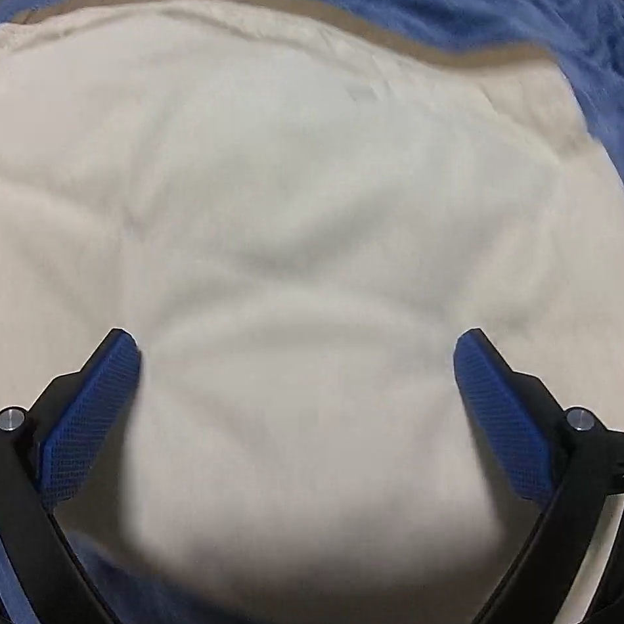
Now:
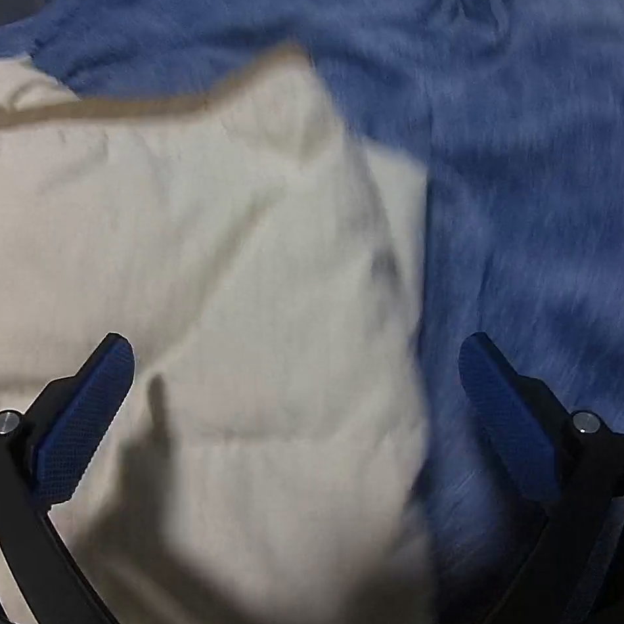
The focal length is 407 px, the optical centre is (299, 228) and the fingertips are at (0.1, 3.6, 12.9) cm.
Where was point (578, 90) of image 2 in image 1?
out of view
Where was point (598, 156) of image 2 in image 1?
out of view
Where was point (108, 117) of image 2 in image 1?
[366, 39]
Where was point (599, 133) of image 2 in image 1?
out of view
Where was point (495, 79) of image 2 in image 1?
out of view
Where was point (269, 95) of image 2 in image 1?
[538, 86]
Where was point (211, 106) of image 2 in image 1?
[470, 71]
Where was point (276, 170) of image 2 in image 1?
[542, 158]
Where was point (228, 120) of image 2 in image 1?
[493, 92]
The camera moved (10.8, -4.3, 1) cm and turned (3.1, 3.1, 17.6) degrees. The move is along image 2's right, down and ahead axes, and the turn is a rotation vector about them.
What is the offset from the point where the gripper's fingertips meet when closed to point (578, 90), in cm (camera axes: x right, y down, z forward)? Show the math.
Same point in image 1: out of view, so can't triangulate
Depth ≈ 20.9 cm
Right of the camera ≈ 18.3 cm
Down from the camera ≈ -9.0 cm
From the fingertips = (right, down, depth) - fingertips = (18.3, -9.0, 20.9) - (0.1, 3.6, 12.9) = (18.2, -12.6, 8.0) cm
Would the fingertips close on that exact spot? no
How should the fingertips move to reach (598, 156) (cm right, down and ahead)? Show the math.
Same point in image 1: out of view, so can't triangulate
Depth ≈ 18.2 cm
Right of the camera ≈ 17.0 cm
Down from the camera ≈ -4.1 cm
From the fingertips = (right, down, depth) - fingertips = (17.0, -4.1, 18.2) - (0.1, 3.6, 12.9) = (16.9, -7.7, 5.3) cm
Would the fingertips close on that exact spot? no
